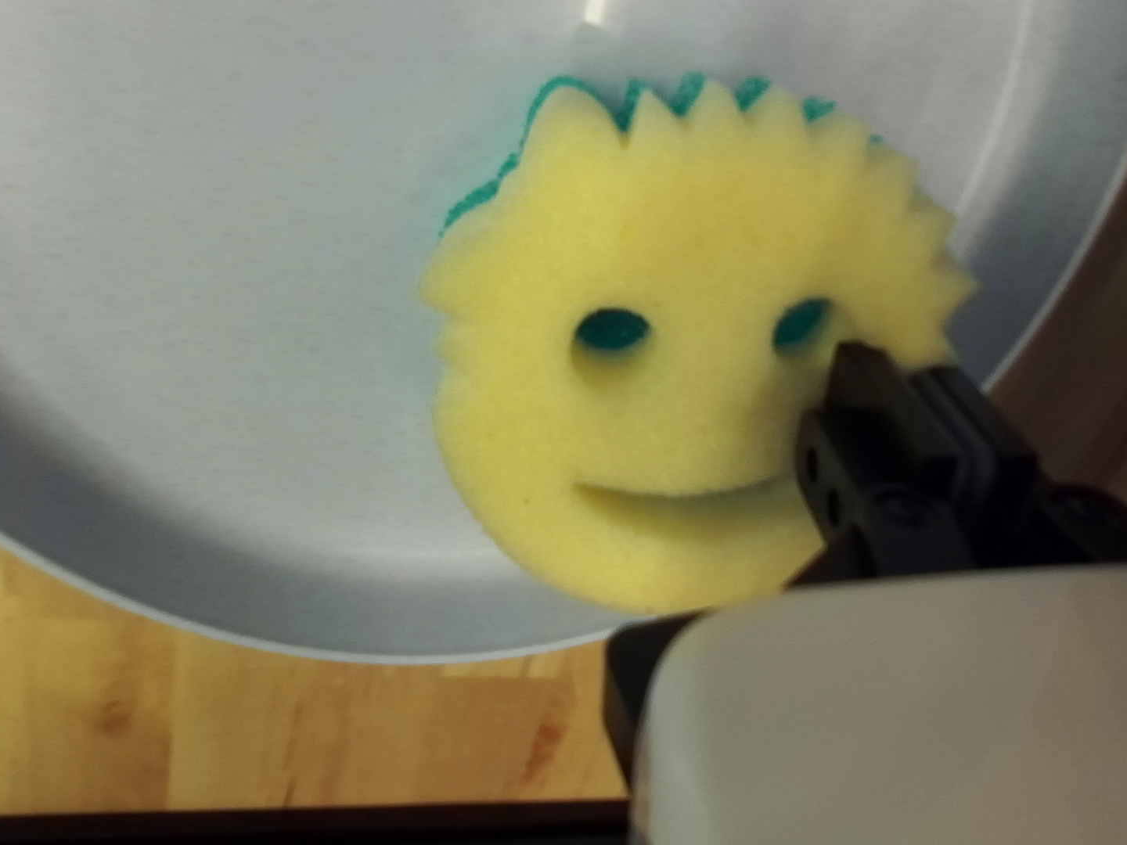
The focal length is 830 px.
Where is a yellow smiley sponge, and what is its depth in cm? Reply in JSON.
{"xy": [700, 233], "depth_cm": 13.6}
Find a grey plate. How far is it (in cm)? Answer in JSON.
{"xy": [131, 186], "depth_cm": 15.3}
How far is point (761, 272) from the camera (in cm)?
14.0
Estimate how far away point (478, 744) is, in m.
0.259
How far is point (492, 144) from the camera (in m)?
0.162
